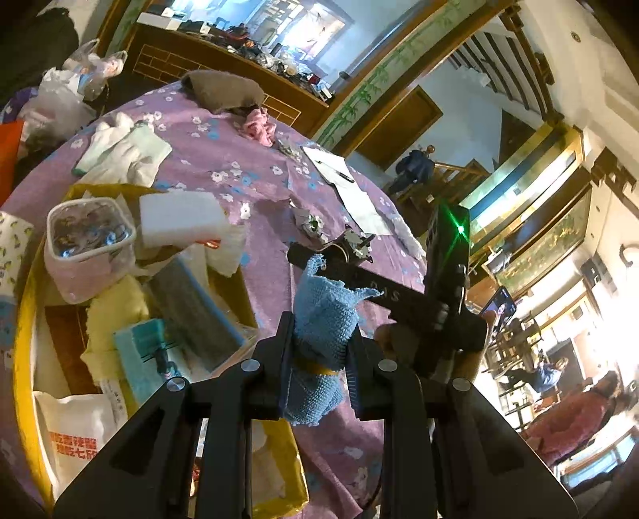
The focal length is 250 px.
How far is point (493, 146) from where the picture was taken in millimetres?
3446

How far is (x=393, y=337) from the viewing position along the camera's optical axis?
0.19 meters

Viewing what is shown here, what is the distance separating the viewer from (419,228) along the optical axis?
9.600 feet

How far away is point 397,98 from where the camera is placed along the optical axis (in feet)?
3.58

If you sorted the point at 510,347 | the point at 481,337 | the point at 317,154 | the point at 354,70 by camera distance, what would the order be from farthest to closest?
the point at 510,347 > the point at 354,70 > the point at 317,154 > the point at 481,337

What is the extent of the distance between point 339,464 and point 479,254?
2526 mm

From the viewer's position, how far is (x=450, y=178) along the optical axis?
3.26 metres

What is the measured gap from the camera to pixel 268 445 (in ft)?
0.46

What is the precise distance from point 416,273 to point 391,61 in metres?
1.22

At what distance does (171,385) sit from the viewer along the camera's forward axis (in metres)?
0.06

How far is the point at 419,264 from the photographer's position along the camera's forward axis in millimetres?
679

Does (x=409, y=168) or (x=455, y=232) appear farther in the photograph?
(x=409, y=168)

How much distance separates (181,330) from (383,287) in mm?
133

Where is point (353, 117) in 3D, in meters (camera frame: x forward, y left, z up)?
(1.287, -0.220, 0.861)

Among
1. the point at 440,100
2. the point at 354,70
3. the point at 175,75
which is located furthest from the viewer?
the point at 440,100

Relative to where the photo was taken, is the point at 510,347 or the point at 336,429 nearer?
the point at 336,429

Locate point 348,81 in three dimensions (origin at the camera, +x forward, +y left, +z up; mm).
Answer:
(1036, -170, 949)

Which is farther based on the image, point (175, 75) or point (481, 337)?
point (175, 75)

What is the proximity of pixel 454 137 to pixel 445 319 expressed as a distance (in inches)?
197.02

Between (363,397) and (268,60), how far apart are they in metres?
1.28

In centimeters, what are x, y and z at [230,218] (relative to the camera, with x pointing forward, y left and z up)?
(30.1, 11.1, 5.6)

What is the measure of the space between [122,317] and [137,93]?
113.5 centimetres

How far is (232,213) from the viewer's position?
306 millimetres
